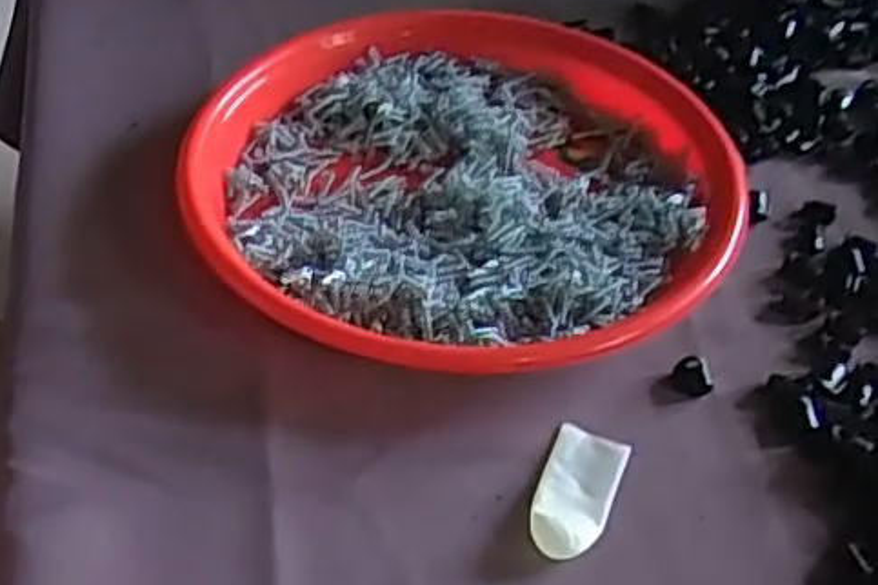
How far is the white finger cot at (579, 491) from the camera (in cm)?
36.6
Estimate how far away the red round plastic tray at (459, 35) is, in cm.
46.9
